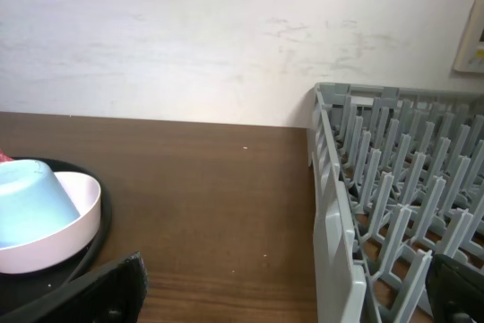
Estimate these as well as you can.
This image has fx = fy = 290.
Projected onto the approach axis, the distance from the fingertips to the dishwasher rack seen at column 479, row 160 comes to 11 in.
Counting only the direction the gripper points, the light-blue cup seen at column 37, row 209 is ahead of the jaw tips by 6 in.
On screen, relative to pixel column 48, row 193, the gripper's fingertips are lower.
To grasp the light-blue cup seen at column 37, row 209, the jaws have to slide left.
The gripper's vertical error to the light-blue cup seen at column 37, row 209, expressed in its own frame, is 3 in down.
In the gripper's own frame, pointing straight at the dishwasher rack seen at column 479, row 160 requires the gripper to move down.
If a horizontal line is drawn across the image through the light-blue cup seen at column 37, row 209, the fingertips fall below it.
